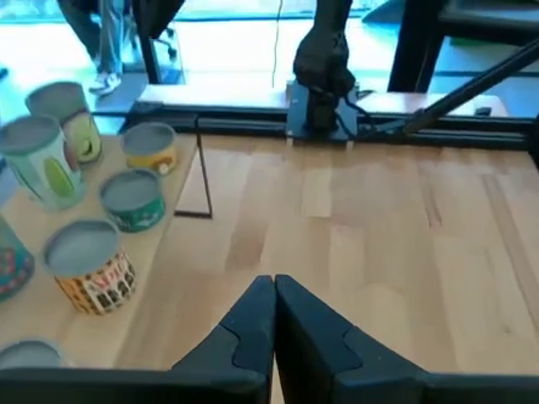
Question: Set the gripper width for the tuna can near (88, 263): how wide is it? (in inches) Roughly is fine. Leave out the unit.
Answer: 2

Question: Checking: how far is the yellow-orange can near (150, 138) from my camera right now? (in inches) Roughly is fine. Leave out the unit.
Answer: 18

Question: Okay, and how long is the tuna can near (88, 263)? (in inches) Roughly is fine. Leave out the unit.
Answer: 3

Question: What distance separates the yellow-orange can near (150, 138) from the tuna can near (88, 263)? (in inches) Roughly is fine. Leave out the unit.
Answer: 8

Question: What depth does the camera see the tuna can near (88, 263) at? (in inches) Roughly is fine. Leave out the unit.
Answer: 12

